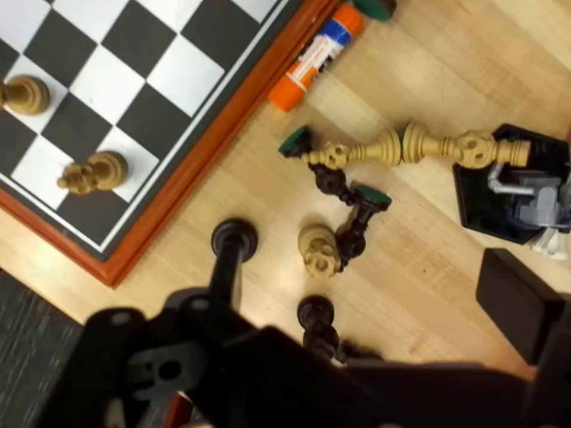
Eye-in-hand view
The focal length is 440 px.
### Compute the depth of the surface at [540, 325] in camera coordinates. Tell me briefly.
12.5 cm or so.

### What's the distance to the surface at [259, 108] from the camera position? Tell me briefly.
Roughly 32.1 cm.

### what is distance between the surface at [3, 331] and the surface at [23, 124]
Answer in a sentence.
It comes to 145.9 cm.

